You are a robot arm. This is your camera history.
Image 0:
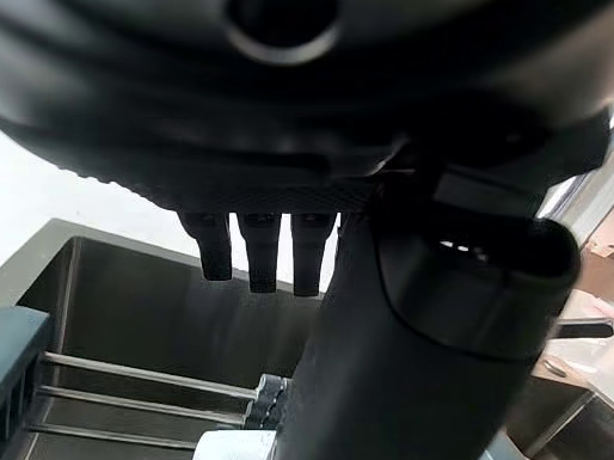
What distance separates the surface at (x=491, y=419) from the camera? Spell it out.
three inches
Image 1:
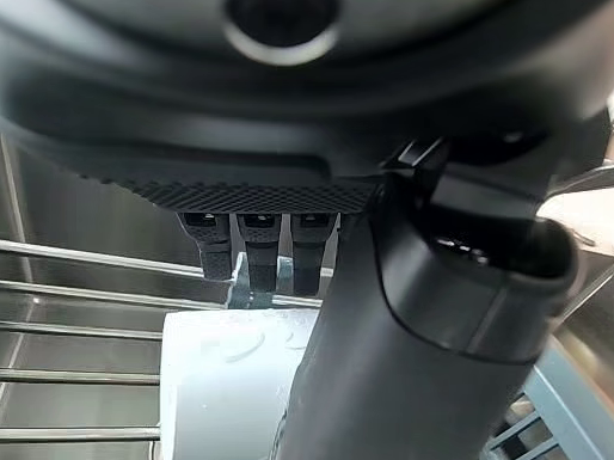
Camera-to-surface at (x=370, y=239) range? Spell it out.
three inches
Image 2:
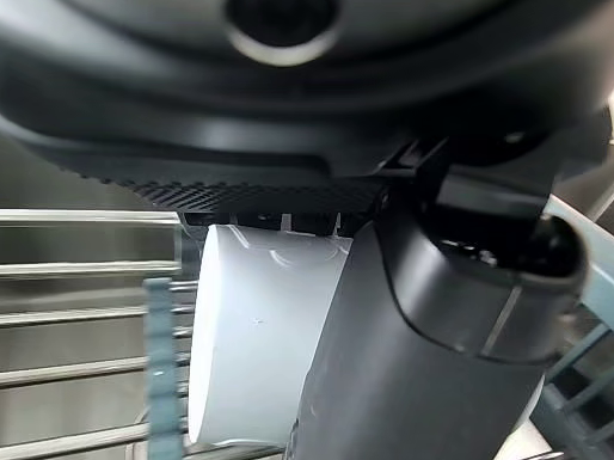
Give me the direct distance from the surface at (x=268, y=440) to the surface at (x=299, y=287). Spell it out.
two inches
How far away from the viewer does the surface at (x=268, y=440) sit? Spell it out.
four inches
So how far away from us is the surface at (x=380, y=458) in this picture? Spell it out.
three inches
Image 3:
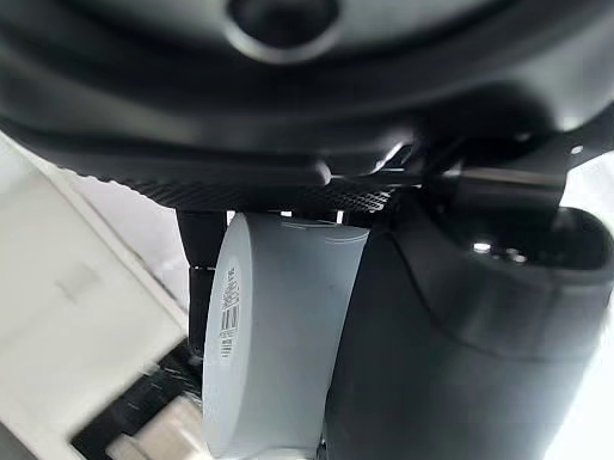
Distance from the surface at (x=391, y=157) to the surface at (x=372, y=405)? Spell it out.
two inches
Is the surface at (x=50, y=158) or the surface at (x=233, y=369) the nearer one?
the surface at (x=50, y=158)
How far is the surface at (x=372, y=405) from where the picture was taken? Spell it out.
three inches
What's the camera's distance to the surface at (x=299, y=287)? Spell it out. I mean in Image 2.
four inches
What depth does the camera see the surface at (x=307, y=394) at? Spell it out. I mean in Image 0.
three inches
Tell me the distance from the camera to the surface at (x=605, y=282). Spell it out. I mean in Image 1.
twenty inches
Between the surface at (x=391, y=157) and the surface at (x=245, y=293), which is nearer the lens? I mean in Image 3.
the surface at (x=391, y=157)
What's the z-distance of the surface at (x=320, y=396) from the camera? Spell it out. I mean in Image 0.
three inches
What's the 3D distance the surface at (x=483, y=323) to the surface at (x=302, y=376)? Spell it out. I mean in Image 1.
two inches
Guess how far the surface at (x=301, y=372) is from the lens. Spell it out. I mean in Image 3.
three inches
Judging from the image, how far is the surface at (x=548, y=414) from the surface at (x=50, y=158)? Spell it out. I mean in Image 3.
four inches
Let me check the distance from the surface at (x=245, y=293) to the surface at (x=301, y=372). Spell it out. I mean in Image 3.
one inch
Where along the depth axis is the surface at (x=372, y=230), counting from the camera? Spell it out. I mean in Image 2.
three inches
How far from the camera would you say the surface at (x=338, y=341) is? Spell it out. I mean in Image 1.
three inches
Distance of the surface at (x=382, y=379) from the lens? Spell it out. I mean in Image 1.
three inches
